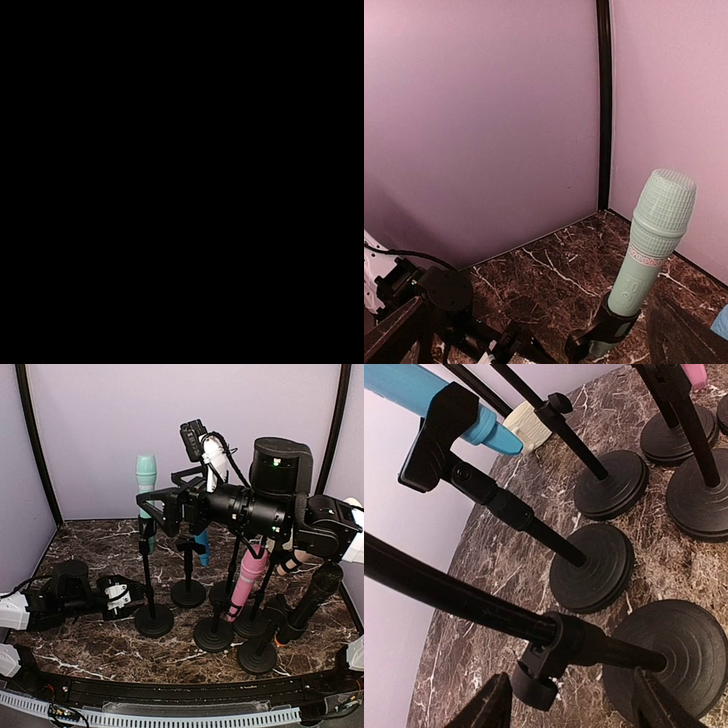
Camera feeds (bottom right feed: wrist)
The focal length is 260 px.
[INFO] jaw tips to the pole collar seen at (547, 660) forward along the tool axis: 10 mm.
